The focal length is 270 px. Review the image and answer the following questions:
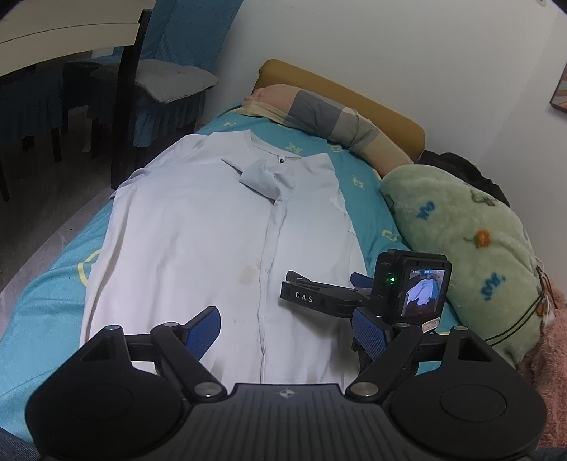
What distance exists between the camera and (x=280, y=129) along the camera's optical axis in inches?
31.33

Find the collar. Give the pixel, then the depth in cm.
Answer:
(261,178), 45.9 cm

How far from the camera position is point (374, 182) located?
771mm

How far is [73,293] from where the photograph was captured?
0.707ft

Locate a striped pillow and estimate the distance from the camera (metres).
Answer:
[321,116], 0.837 metres

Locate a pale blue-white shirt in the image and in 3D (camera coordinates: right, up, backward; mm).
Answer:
(199, 227), at (-116, 5, -357)

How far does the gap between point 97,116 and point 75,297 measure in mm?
988

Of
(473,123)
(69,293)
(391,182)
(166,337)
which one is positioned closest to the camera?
(166,337)

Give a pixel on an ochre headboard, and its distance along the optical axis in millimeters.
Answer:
(342, 90), 1075 millimeters

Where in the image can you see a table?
[72,38]

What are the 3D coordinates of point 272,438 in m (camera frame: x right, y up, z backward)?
(-0.003, -0.041, -0.042)

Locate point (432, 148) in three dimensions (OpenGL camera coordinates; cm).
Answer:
(77.5, 44.2, -119.8)

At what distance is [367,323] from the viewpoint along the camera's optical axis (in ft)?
0.388

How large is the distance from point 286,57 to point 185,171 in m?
0.996

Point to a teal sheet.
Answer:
[41,313]

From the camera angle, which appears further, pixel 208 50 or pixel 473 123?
pixel 473 123

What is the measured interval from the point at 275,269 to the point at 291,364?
13.5 cm

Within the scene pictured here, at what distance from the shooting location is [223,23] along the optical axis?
0.871 m

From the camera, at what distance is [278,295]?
31.8 centimetres

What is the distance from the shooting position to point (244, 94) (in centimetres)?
123.7

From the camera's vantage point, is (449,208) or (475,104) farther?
(475,104)

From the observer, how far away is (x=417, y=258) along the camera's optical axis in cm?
23.0

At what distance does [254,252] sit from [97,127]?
106.8 centimetres
